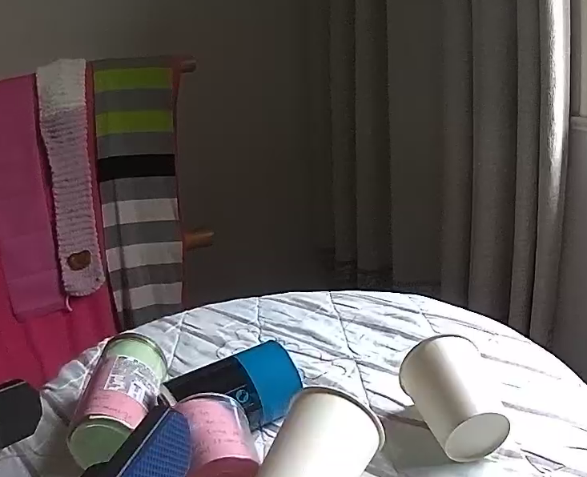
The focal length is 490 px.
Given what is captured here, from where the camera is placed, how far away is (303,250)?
5.676ft

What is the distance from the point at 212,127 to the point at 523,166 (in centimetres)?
98.8

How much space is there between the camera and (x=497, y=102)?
89.0cm

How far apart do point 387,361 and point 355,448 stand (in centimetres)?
19.3

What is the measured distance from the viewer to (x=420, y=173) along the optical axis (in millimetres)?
1183

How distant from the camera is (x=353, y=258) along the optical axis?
58.75 inches

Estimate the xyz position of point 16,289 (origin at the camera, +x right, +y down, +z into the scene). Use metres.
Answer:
(-0.691, 0.108, 1.077)

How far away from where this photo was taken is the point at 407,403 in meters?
0.412

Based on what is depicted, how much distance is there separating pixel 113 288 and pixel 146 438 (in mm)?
1189

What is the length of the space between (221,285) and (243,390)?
126.5 centimetres

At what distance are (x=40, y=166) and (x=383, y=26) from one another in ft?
3.023

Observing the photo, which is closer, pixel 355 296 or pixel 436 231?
pixel 355 296

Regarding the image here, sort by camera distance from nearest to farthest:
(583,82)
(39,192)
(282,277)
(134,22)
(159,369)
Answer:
(159,369) → (583,82) → (39,192) → (134,22) → (282,277)

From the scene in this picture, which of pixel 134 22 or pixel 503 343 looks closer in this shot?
pixel 503 343

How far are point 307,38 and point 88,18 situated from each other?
2.405 ft

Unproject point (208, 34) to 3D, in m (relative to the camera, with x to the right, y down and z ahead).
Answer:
(-0.292, -0.646, 1.476)

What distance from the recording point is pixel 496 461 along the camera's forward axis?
1.051 ft

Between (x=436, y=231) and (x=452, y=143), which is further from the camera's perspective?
(x=436, y=231)

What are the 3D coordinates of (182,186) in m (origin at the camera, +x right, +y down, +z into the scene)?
(-0.351, -0.163, 1.530)

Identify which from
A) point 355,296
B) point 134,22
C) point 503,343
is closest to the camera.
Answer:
point 503,343

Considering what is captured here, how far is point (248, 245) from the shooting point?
1651 mm

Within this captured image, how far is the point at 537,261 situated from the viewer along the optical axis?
895 millimetres

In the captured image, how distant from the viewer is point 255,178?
1624 millimetres
